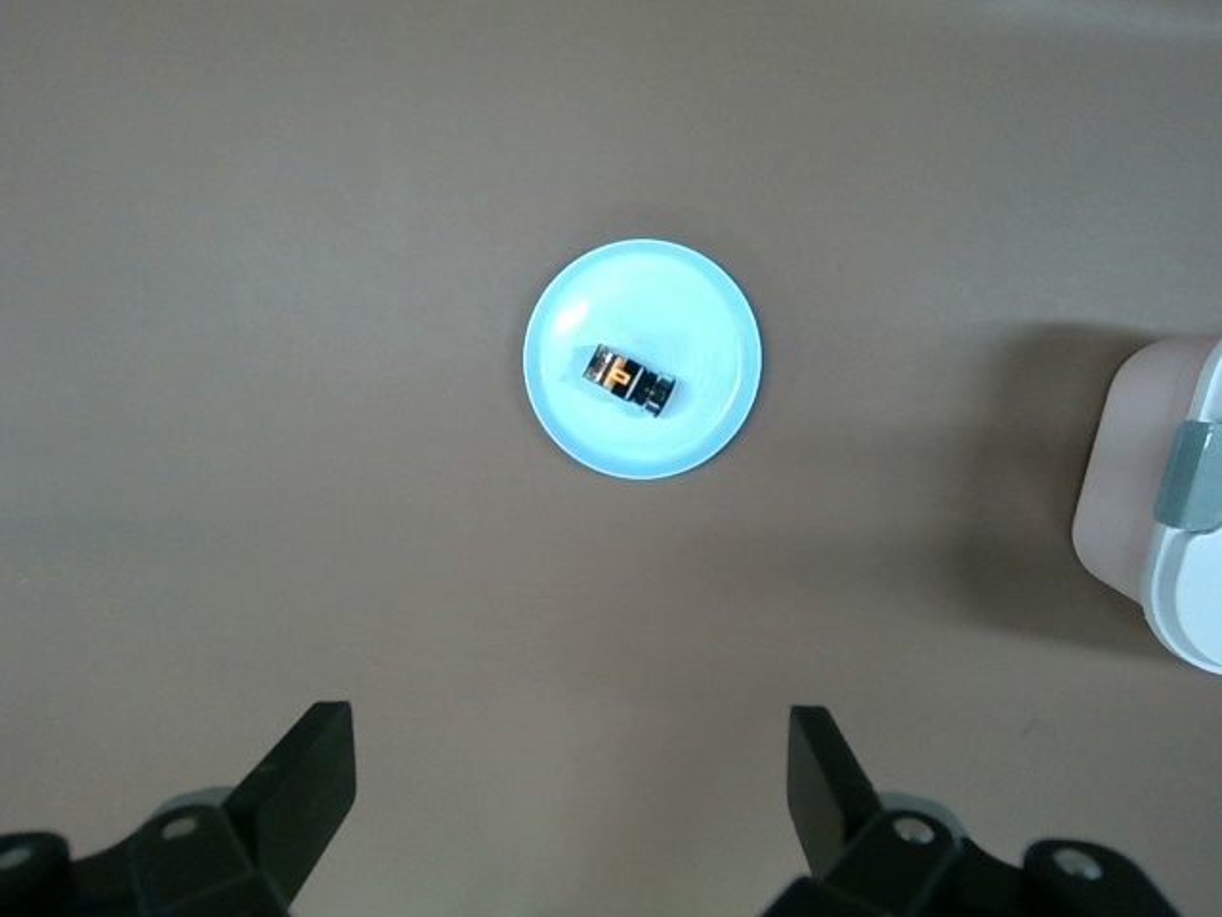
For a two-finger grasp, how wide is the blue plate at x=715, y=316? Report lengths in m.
about 0.188 m
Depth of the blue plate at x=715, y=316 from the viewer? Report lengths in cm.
about 58.4 cm
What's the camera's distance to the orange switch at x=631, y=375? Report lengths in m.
about 0.562 m
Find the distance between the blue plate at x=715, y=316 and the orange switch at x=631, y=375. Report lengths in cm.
about 8.6 cm
